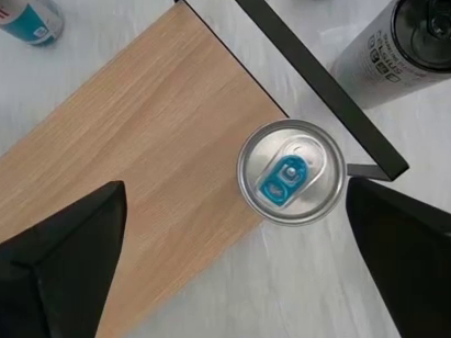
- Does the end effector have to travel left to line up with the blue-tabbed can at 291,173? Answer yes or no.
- No.
